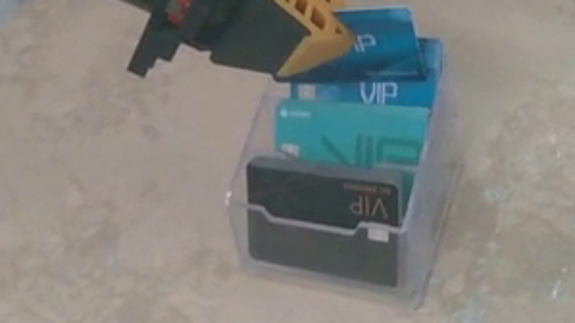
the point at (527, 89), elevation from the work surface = 0.0 inches
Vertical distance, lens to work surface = 13.8 inches
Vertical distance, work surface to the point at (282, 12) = 5.4 inches
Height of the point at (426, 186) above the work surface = 1.5 inches
